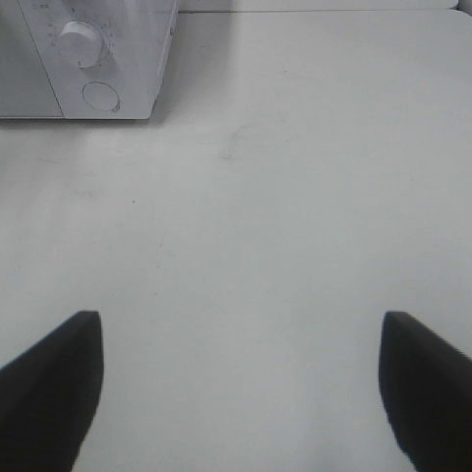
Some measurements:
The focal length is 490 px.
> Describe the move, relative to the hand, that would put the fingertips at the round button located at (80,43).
left by 135 mm, up by 59 mm, forward by 360 mm
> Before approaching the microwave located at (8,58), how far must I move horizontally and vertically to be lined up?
left by 213 mm, up by 45 mm
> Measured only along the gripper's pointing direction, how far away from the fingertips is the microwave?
393 mm
